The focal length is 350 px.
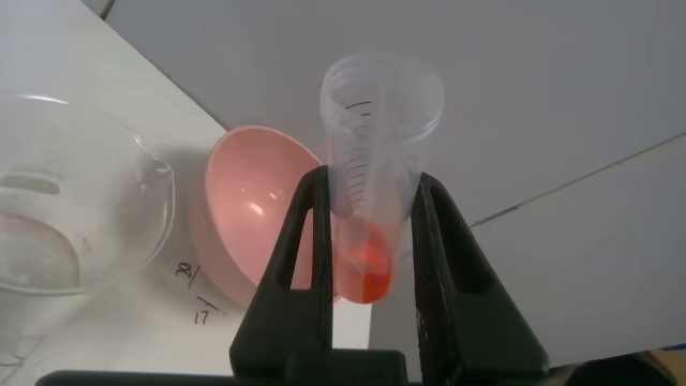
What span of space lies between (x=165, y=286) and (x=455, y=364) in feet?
0.750

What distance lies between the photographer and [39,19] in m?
0.258

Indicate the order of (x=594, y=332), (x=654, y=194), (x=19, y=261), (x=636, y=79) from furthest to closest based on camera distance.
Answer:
(x=594, y=332) > (x=654, y=194) > (x=636, y=79) > (x=19, y=261)

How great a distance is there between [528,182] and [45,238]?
15.59 inches

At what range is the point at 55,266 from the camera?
0.637ft

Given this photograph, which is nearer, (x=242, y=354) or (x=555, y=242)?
(x=242, y=354)

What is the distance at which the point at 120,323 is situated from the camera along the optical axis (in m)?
0.211

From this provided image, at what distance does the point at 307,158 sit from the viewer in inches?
12.40

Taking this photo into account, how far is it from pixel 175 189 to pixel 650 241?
0.491 m

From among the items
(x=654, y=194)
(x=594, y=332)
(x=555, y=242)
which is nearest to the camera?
(x=654, y=194)

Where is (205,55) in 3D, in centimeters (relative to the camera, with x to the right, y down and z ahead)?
(-12.2, -12.7, 31.1)

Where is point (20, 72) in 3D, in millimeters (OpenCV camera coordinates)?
(-215, -84, 231)

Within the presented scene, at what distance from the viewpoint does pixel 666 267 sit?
1.321 ft

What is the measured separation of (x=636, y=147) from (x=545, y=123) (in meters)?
0.088

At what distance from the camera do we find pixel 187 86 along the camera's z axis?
13.07 inches

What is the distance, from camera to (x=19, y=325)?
0.576ft

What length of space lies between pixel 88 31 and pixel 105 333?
0.802 feet

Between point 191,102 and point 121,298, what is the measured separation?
0.653 ft

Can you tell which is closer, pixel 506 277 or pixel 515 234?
pixel 515 234

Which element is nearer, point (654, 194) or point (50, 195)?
point (50, 195)

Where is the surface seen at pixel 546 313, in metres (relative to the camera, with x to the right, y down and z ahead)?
(0.290, 0.164, 0.487)

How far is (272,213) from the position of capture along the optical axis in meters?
0.313

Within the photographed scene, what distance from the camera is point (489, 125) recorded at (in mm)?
321
